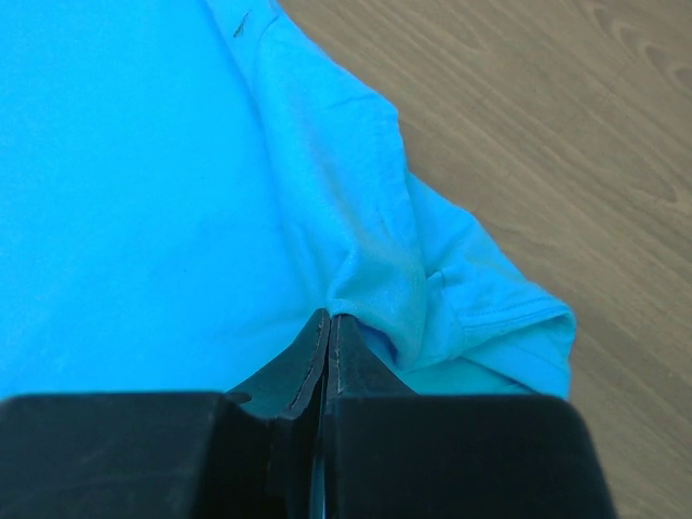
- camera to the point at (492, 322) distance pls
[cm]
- 20.7 cm
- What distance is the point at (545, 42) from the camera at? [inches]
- 10.8 in
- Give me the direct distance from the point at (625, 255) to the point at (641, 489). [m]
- 0.123 m
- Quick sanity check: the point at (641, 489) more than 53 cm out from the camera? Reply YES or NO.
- NO
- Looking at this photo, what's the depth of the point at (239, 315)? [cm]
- 23.1 cm
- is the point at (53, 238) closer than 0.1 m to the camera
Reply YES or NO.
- NO
